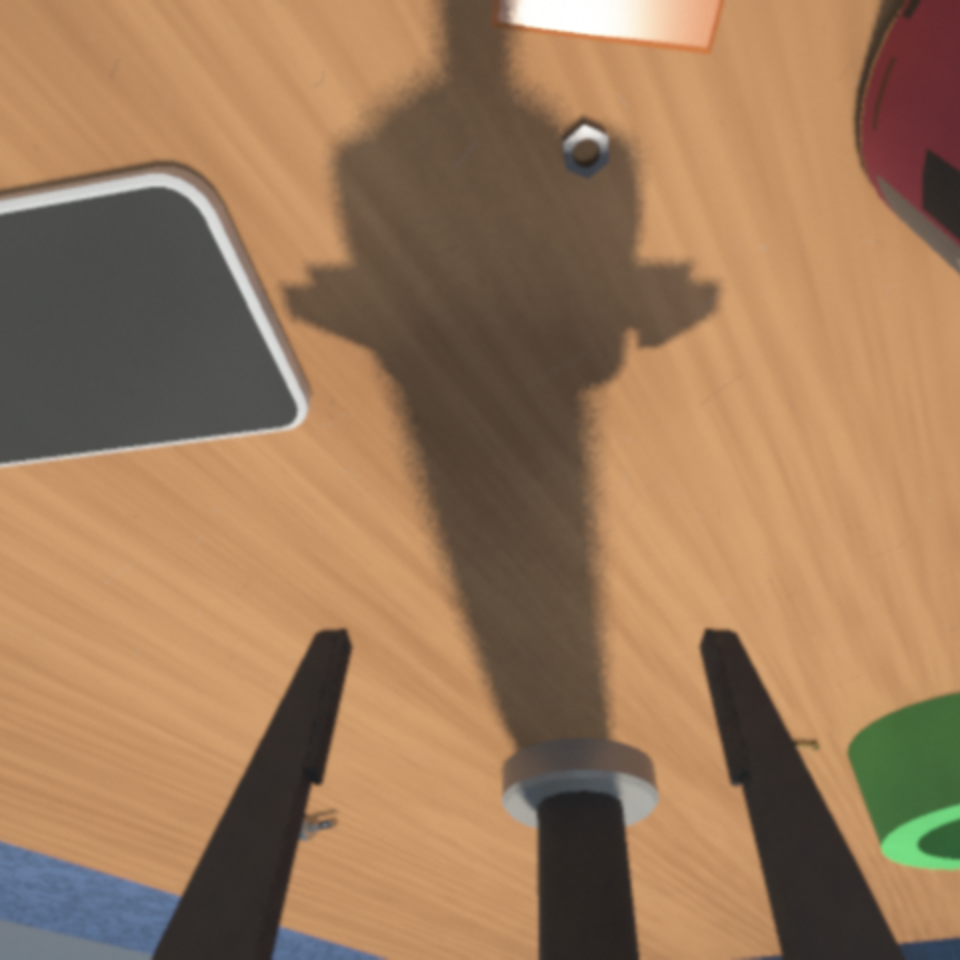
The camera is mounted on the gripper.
<question>Is the separation between the nut and the tool tip below 5 centimeters? Write 1 for yes and 0 for no.</question>
<answer>0</answer>
<question>left or right of the gripper, the phone? Tell me briefly.</question>
<answer>Left, judging by the image.</answer>
<question>What's the distance from my viewpoint to the phone? Tell me briefly.</question>
<answer>16.9 centimeters.</answer>
<question>Could you work out how far sideways the hand has to go to line up with the bolt near column 317, row 825? Reply in plain English.</question>
<answer>Roughly 13.4 centimeters to the left for the bolt near column 317, row 825.</answer>
